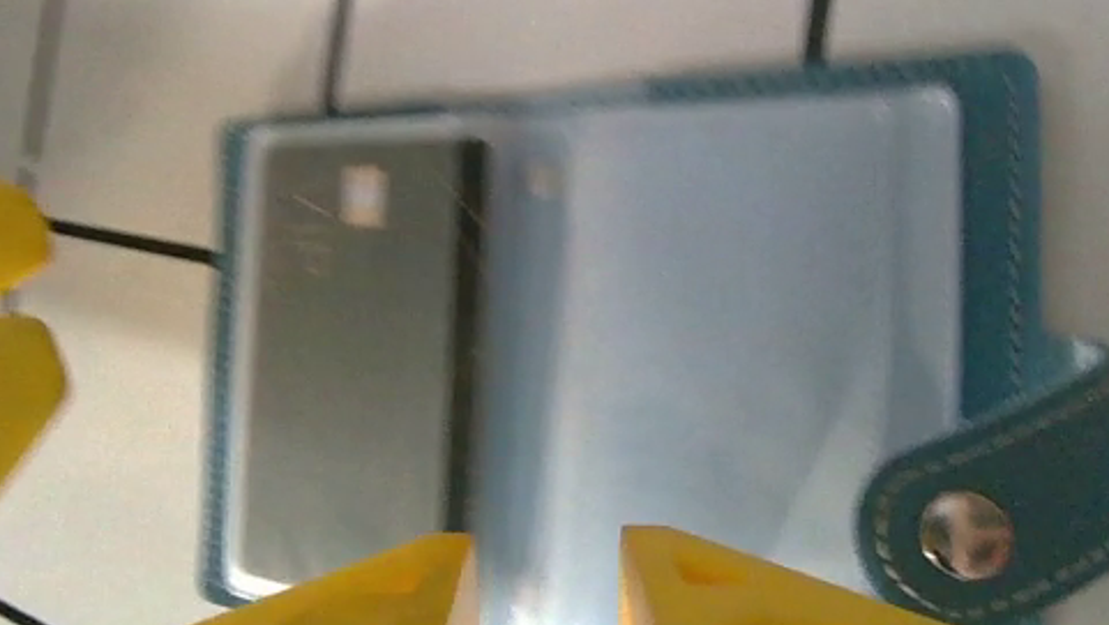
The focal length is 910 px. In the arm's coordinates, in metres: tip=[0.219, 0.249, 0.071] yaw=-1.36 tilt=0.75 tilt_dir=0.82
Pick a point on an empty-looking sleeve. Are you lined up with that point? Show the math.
Empty-looking sleeve: pixel (734, 340)
Going straight down, the gripper lands at: (712, 502)
Error right in the picture: about 0.005 m
Error up in the picture: about 0.025 m
Picture right, in the arm's axes = (cos(yaw), sin(yaw)) = (cos(-1.36), sin(-1.36)) = (0.209, -0.978)
Picture up, in the arm's axes = (-sin(yaw), cos(yaw)) = (0.978, 0.209)
Move = error right * picture right + error up * picture up = 0.005 * (0.209, -0.978) + 0.025 * (0.978, 0.209) = (0.025, 0.000) m
New position = tip + move = (0.219, 0.249) + (0.025, 0.000) = (0.244, 0.249) m
Distance to move = sqrt(0.025^2 + 0.000^2) = 0.025 m
Lined up (within 0.02 m)? 0.025 >= 0.02, so no
